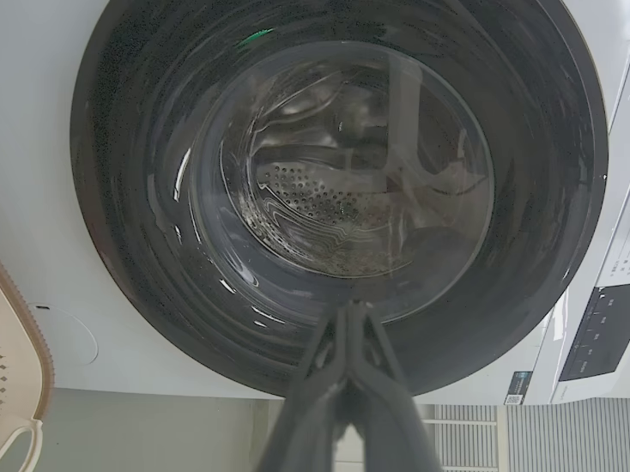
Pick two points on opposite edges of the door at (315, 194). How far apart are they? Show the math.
True size ≈ 49.2 cm
Edges: (77, 194), (602, 194)
Size in pixels = 602 - 77 = 525 px
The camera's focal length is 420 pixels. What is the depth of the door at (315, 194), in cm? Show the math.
Depth = focal length × true size / size in pixels = 420 × 49.2 / 525 = 39.4 cm
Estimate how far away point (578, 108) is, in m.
0.342
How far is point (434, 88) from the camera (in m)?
0.383
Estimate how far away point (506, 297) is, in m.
0.438
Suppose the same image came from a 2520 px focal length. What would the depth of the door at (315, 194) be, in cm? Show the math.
Depth = focal length × true size / size in pixels = 2520 × 49.2 / 525 = 236.2 cm
